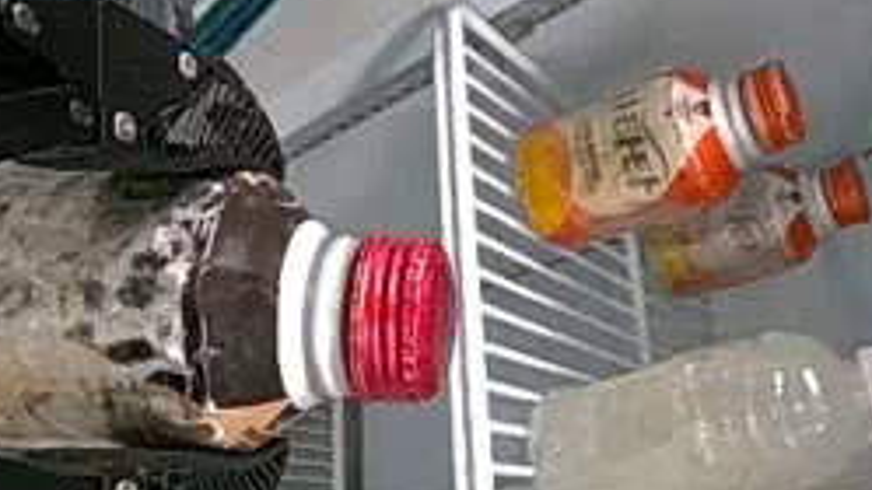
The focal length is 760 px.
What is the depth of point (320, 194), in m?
0.56
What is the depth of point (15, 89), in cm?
12.0
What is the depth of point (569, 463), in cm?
31.3
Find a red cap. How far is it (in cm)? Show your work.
Location: (400, 292)
Edges: (400, 239), (400, 400)
Apparent span = 400 - 239 = 161 px
Physical span ≈ 3.5 cm
Depth = focal length · physical span / apparent span = 760 · 3.5 / 161 = 16.5 cm
